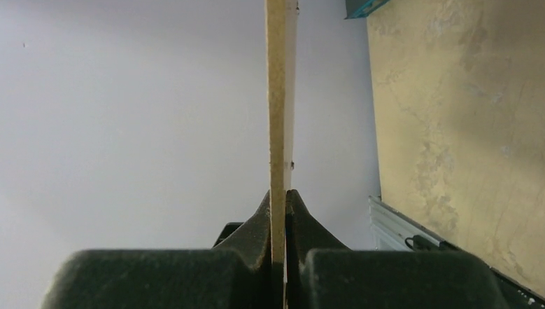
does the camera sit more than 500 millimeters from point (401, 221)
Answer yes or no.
Yes

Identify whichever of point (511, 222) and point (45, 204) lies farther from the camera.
point (45, 204)

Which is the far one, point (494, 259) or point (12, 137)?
point (12, 137)

